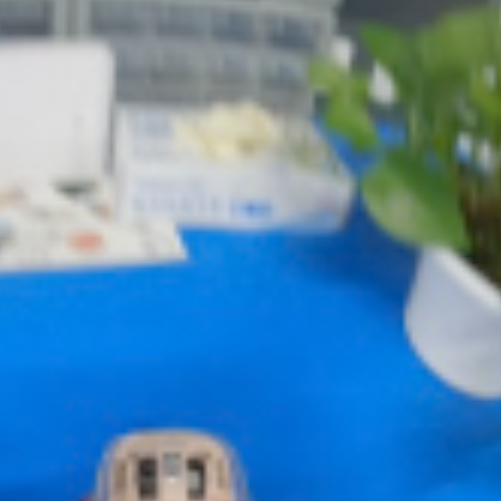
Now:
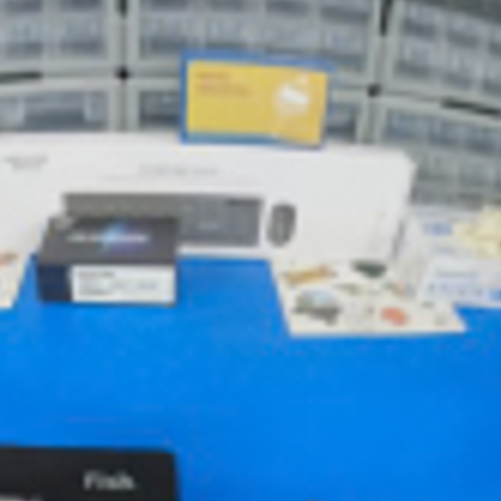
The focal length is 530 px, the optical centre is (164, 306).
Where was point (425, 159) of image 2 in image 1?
[151, 54]
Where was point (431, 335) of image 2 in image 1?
[140, 264]
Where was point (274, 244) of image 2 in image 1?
out of view
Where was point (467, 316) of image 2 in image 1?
[196, 239]
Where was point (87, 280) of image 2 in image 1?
out of view
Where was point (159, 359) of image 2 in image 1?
out of view
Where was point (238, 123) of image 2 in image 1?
out of view
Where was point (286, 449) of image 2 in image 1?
out of view
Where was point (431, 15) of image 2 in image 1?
out of view
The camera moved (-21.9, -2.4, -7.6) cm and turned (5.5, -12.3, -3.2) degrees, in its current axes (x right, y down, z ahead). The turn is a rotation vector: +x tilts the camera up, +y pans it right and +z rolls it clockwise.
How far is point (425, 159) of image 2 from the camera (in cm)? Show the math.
In image 1: (151, 54)
Lens distortion: too large to triangulate
Depth by eye ≈ 60.0 cm
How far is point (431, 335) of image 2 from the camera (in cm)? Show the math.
In image 1: (140, 264)
Lens distortion: too large to triangulate
Depth by eye ≈ 51.6 cm
